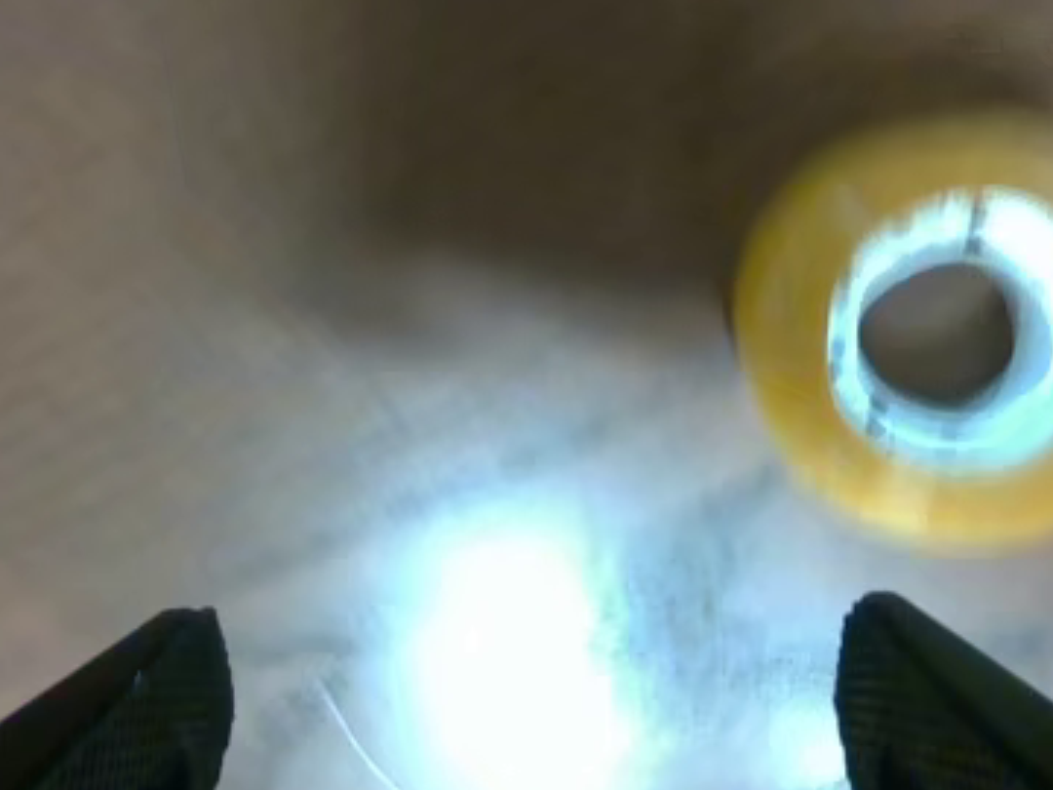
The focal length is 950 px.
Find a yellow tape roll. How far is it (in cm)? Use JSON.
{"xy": [993, 191], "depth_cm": 12.3}
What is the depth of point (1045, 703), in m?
0.07
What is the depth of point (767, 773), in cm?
15.4
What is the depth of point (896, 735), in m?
0.08
